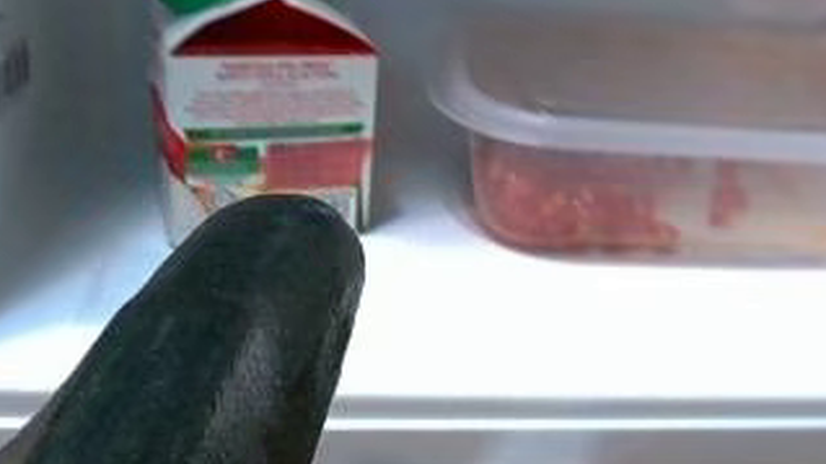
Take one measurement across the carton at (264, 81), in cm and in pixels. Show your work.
Physical size: about 7.2 cm
Opposite edges: (151, 88), (378, 75)
Size in pixels = sqrt((378 - 151)^2 + (88 - 75)^2) = 227 px
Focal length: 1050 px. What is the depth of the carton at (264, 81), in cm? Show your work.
Distance = focal length * physical size / size in pixels = 1050 * 7.2 / 227 = 33.3 cm
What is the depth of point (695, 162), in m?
0.38
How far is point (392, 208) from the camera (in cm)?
39.1
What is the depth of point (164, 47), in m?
0.32
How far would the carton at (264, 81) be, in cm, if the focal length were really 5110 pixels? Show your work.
Distance = focal length * physical size / size in pixels = 5110 * 7.2 / 227 = 162.1 cm
